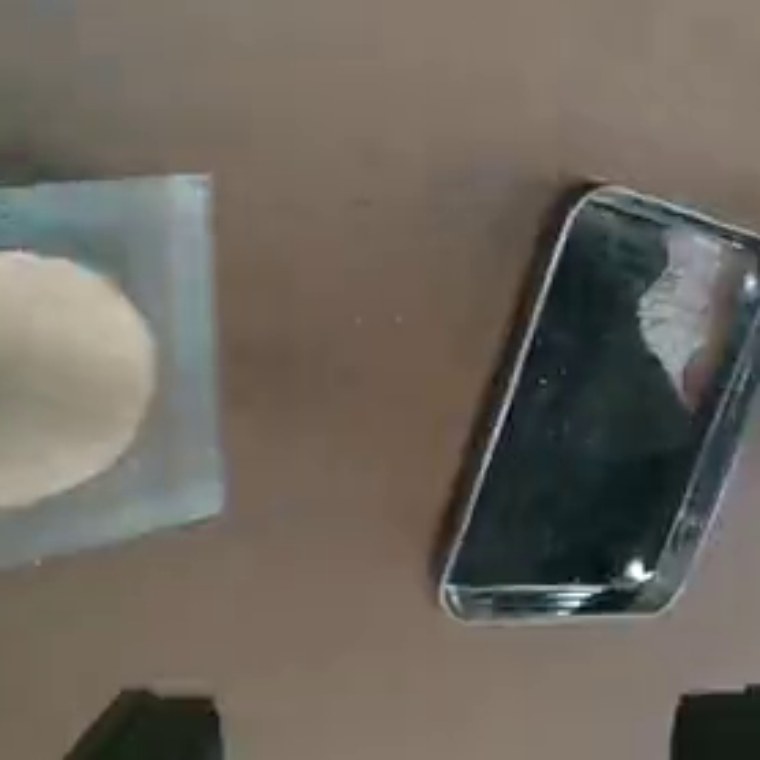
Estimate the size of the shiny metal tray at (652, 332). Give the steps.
True size: about 26.5 cm
Edges: (546, 618), (696, 213)
Apparent size = sqrt((696 - 546)^2 + (618 - 213)^2) = 432 px
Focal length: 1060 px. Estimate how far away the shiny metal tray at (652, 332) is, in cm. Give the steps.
Distance from the camera = focal length * true size / apparent size = 1060 * 26.5 / 432 = 65.0 cm
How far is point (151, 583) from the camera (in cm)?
50.9
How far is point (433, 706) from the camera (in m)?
0.646
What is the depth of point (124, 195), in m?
0.313
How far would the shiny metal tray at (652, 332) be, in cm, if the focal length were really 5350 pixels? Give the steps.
Distance from the camera = focal length * true size / apparent size = 5350 * 26.5 / 432 = 328.2 cm
